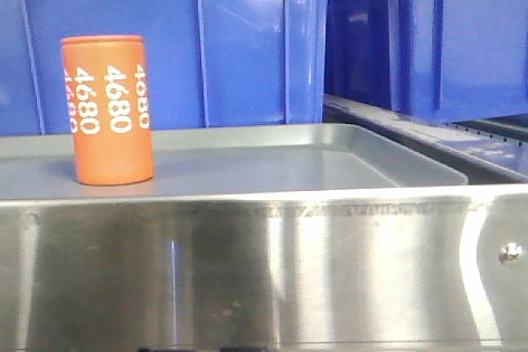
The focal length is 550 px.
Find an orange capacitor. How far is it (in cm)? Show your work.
Location: (110, 110)
Edge pixels: (102, 35), (113, 185)
Span in the image = √((113 - 102)² + (185 - 35)²) = 150 px
Real span ≈ 8.2 cm
Depth = focal length × real span / span in the image = 550 × 8.2 / 150 = 30.1 cm
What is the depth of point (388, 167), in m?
0.33
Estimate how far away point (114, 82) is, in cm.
30.2
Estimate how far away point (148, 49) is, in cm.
45.4
